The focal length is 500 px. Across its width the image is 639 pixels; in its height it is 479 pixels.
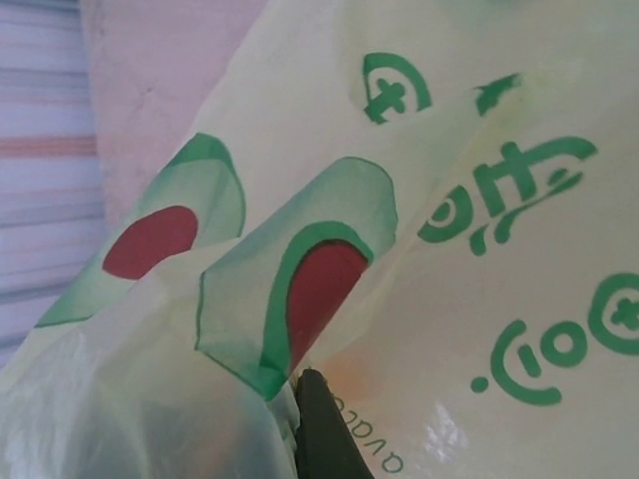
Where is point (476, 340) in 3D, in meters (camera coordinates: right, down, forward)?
(0.069, 0.045, 0.226)

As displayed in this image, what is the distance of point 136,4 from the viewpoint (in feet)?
1.854

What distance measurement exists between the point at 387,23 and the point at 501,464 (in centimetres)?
20.0

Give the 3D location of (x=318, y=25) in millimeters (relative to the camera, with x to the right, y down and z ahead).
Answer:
(-1, -104, 240)

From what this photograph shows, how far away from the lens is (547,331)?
210 mm

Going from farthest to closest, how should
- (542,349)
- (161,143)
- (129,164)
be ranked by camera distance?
(129,164) > (161,143) > (542,349)

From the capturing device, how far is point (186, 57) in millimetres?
490

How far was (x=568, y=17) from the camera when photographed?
188mm

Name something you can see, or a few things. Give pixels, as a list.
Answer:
- printed bag film (306, 268)

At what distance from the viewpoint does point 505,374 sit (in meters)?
0.219

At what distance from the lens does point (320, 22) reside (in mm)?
239

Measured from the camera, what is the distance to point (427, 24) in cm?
21.5

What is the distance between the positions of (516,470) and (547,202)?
114mm

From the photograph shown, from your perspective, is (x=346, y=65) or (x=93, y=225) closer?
(x=346, y=65)

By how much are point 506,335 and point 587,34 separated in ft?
0.401

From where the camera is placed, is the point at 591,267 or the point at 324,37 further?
the point at 324,37

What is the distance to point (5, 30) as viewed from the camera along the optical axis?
0.701 meters

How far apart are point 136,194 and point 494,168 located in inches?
21.38
